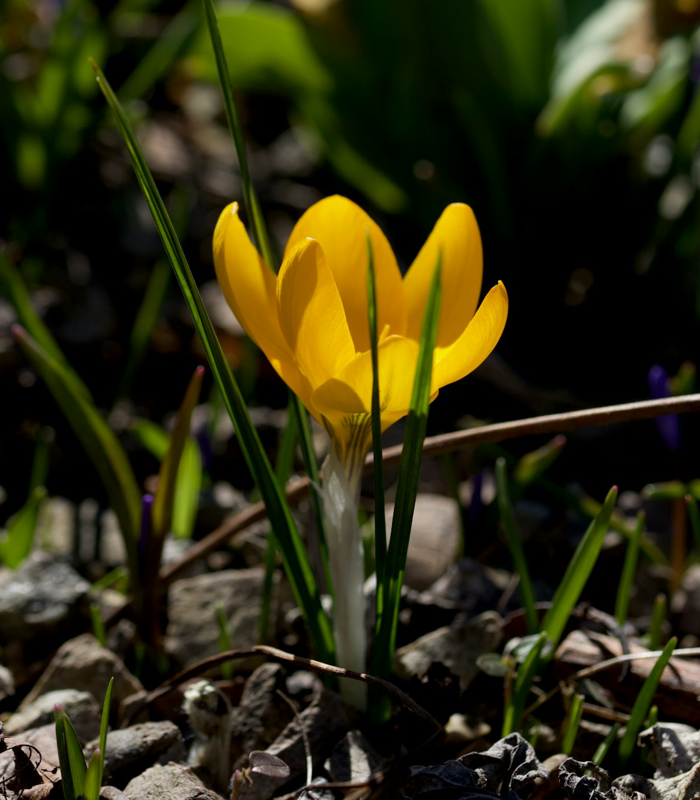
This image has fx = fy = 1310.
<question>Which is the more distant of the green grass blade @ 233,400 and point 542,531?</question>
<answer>That would be point 542,531.</answer>
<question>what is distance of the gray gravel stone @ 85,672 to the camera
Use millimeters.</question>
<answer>It's roughly 206 millimeters from the lens.</answer>
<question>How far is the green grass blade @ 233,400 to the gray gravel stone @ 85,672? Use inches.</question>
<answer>About 2.3 inches, straight-line.</answer>
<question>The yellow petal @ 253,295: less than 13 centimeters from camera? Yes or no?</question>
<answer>no</answer>
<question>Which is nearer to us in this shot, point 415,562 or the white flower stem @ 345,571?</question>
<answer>The white flower stem @ 345,571 sits closer.</answer>
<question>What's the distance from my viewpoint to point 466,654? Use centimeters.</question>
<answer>It's about 20.7 centimeters away.</answer>
